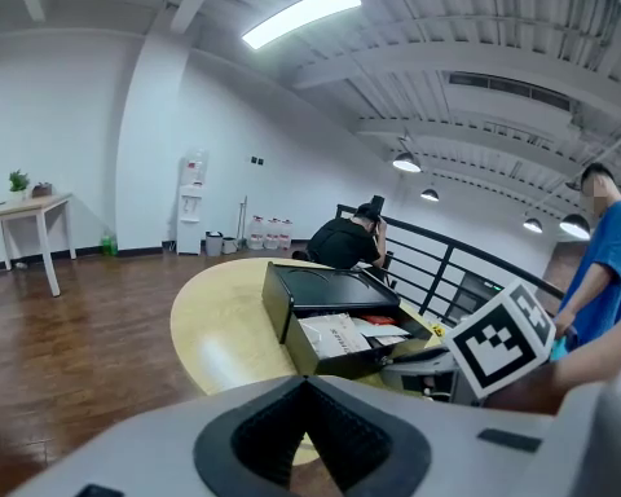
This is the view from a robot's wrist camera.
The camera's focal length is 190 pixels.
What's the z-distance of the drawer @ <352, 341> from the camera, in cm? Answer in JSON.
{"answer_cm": 24.5}
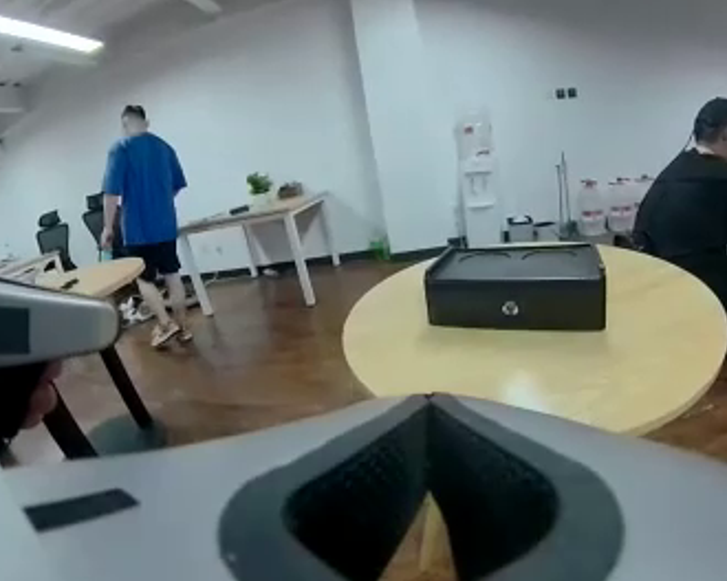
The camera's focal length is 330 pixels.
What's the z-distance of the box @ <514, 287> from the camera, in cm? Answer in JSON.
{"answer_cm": 39.1}
